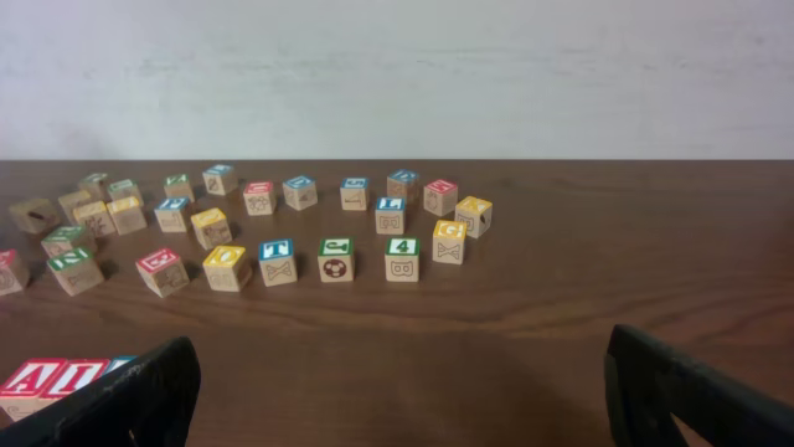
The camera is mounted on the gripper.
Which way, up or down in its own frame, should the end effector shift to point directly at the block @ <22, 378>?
down

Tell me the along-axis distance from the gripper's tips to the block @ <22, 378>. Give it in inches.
approx. 4.7in

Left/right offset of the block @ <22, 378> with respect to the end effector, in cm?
24.1cm to the left

